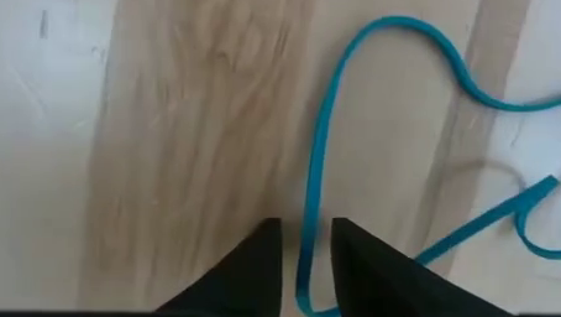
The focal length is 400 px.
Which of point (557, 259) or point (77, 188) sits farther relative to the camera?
point (557, 259)

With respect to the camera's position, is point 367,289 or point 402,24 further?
point 402,24

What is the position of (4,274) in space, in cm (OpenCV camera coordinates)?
(-7.1, 3.0, 9.9)

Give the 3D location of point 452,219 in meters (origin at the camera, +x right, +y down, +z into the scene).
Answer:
(0.051, 0.018, 0.120)

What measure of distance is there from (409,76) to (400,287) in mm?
62

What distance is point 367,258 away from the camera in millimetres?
81

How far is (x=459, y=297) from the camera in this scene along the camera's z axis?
0.065 metres

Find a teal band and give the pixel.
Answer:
[318,164]

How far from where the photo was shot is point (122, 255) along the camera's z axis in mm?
103

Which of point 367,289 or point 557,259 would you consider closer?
point 367,289

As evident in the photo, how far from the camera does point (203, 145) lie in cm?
10.2

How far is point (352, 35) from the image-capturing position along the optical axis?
0.104 metres

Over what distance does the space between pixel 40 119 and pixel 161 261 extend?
4.6 cm

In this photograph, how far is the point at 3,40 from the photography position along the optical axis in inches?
3.54

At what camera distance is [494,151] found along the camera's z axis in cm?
11.8

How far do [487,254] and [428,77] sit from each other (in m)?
0.059

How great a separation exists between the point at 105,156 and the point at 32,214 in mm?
23

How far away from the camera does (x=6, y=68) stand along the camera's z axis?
0.299ft
